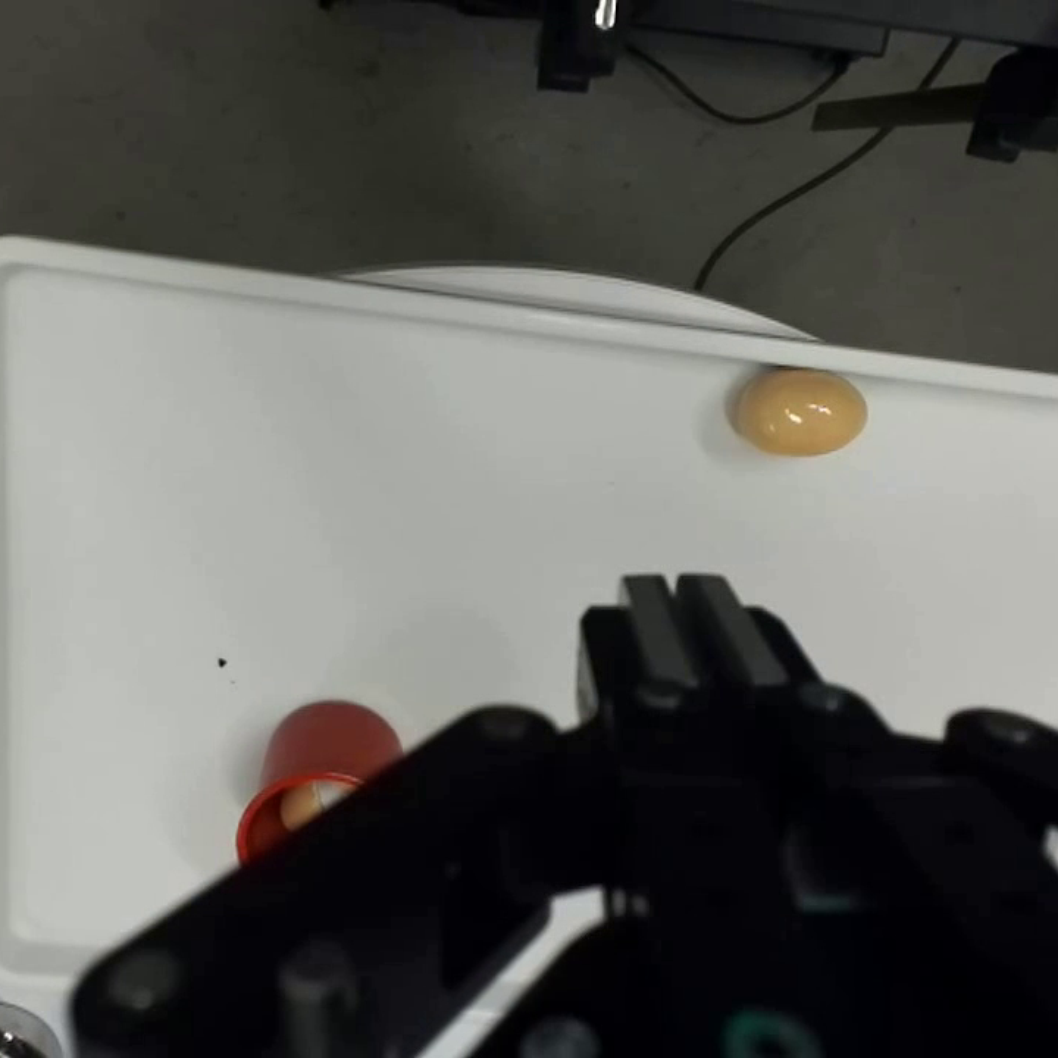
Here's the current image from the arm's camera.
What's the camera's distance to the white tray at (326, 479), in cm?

Approximately 59.5 centimetres.

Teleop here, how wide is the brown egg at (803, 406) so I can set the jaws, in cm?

Approximately 4.4 centimetres.

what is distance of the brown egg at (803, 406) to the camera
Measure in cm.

Approximately 54.5 centimetres.

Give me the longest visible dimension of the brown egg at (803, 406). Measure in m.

Approximately 0.064 metres.

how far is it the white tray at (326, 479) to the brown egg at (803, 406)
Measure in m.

Approximately 0.255 metres.

